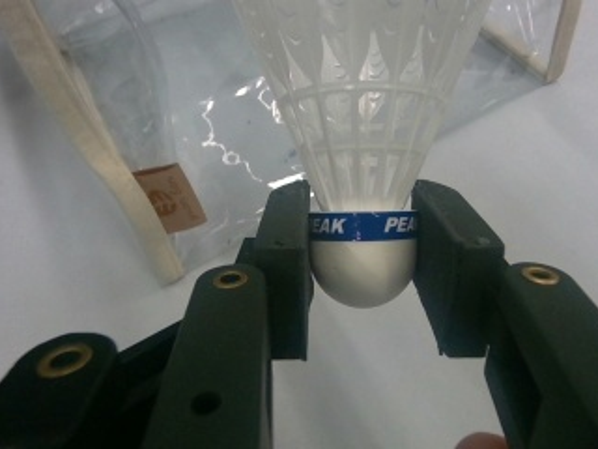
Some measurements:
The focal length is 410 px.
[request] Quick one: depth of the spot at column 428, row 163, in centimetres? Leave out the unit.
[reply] 21.0
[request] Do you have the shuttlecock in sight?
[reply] Yep.
